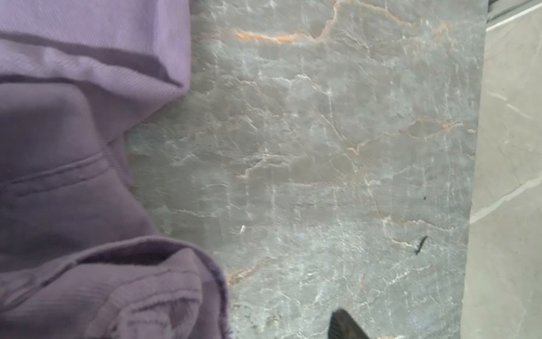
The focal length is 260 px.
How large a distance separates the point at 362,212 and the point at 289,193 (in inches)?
2.92

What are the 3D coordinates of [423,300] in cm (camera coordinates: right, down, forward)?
(14.8, 11.9, 25.7)

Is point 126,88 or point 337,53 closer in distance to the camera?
point 126,88

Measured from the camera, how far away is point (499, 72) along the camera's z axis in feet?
1.160

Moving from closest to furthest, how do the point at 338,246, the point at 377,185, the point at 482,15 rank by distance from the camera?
1. the point at 338,246
2. the point at 377,185
3. the point at 482,15

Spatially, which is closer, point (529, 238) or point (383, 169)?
point (383, 169)

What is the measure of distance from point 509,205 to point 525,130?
3.34 inches

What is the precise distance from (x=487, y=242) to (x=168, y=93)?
398 millimetres

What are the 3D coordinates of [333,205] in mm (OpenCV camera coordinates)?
(51, 28, 217)

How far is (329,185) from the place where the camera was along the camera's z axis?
21.6 cm

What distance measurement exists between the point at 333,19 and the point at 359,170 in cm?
12.3

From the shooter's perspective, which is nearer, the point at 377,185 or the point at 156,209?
the point at 156,209

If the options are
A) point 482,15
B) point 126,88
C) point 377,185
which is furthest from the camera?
point 482,15

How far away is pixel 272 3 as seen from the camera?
20.0 centimetres

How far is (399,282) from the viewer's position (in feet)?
0.802

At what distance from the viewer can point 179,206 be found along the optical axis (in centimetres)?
16.5

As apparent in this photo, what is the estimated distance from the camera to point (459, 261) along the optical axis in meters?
0.281

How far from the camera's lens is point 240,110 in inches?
7.30

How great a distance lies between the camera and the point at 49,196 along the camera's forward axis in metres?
0.120

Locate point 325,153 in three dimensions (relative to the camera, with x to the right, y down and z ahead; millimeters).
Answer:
(44, -12, 215)

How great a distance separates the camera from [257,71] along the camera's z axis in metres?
0.193

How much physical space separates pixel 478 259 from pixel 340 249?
0.239 metres

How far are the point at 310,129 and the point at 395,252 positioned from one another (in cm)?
13.7
